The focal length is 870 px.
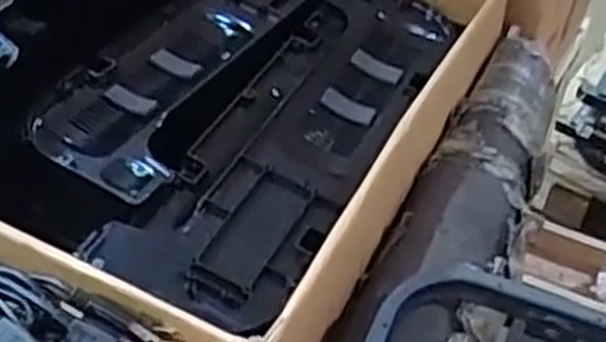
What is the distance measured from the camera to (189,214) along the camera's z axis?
0.755 meters

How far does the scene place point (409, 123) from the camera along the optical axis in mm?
801

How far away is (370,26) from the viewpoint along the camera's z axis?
0.942 m

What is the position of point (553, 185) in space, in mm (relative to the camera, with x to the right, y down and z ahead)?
(552, 31, 1927)

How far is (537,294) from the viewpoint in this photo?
2.368 ft

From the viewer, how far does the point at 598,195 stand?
1902 mm

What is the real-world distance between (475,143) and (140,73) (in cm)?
34.6

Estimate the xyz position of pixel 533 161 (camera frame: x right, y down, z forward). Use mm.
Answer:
(238, -10, 902)

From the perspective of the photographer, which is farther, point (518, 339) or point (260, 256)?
point (518, 339)

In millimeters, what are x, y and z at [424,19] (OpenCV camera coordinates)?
(132, -165, 946)

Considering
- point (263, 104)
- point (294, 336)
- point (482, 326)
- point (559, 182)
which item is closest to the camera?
point (294, 336)

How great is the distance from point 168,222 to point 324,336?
0.168 metres

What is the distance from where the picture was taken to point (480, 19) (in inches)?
36.44

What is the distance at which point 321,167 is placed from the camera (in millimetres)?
794

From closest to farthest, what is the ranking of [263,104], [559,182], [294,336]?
[294,336], [263,104], [559,182]

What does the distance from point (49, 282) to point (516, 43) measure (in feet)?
1.970

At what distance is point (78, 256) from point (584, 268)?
66.0 centimetres

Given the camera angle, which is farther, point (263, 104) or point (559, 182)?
point (559, 182)

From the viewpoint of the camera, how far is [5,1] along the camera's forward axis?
0.811 m

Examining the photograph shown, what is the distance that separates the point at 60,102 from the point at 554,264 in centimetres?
62.5

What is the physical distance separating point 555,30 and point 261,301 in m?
0.601

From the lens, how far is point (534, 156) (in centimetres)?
90.4
